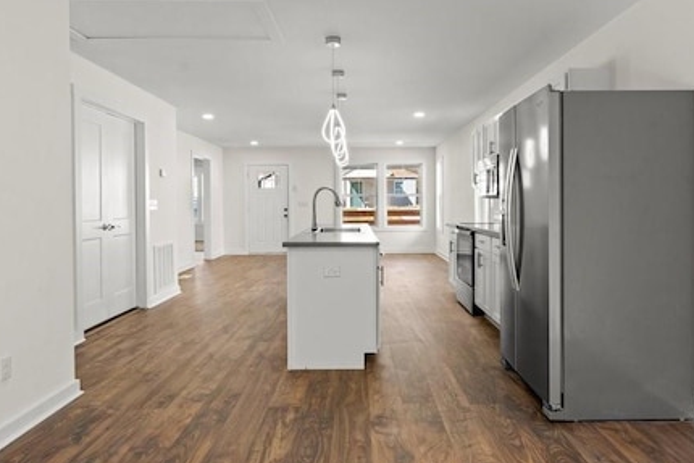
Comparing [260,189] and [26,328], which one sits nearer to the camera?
[26,328]

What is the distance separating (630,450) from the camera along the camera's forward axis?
2484 mm

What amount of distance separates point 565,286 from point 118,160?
4.61m

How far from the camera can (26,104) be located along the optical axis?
287 centimetres

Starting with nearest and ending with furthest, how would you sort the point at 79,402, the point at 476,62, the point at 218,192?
the point at 79,402
the point at 476,62
the point at 218,192

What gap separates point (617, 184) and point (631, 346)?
2.89ft

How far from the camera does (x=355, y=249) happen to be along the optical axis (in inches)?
148

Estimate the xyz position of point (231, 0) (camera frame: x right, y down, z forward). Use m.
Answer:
(-0.74, -1.49, 3.29)

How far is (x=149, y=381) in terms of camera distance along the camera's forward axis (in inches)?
141

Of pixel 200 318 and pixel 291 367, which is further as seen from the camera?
pixel 200 318

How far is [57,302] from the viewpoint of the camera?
3.16 metres

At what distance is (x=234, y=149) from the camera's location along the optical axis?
38.6 feet

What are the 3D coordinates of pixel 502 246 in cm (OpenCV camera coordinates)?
(111, 10, 364)

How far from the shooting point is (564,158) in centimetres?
277

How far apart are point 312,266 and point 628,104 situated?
226 centimetres

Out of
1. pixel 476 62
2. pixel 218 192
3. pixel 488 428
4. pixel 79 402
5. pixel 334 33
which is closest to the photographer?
pixel 488 428

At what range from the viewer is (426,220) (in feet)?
38.6

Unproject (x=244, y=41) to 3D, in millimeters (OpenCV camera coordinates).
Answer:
(-819, -1533, 4127)

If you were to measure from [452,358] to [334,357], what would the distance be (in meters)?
0.91

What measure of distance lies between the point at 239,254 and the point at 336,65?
25.3ft

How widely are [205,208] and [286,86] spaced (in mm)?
6160

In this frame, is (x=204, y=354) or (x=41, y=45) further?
(x=204, y=354)

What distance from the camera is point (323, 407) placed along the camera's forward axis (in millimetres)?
3070
